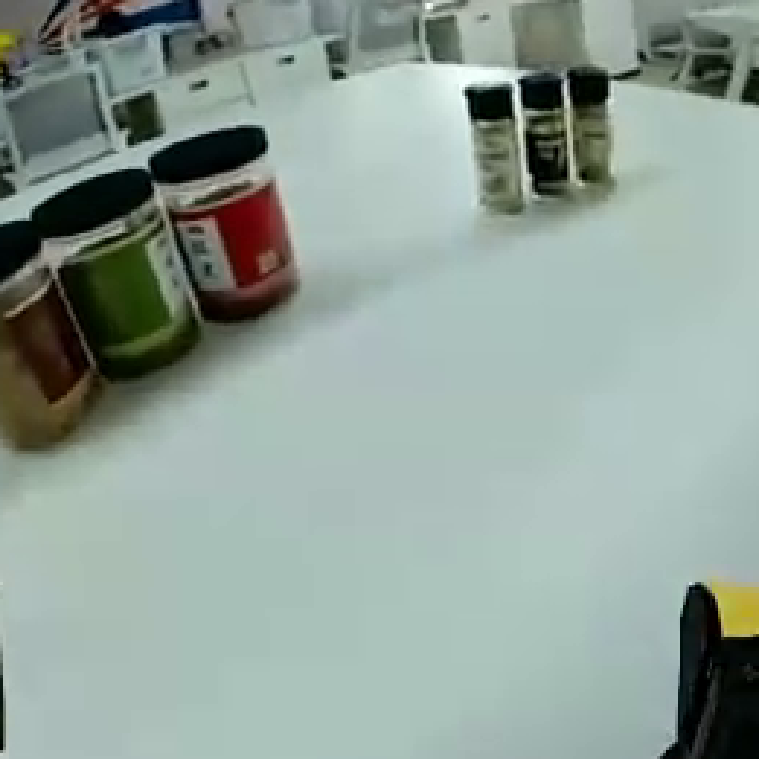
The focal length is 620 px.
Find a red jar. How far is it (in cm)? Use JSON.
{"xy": [216, 181], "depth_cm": 38.7}
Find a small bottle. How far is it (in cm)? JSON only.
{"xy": [495, 123], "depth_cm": 47.3}
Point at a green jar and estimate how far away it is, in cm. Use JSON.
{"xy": [106, 234], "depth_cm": 34.8}
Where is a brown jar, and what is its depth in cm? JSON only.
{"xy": [21, 356], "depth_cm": 31.9}
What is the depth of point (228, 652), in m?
0.209
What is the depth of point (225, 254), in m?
0.408
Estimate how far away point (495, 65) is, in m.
3.119
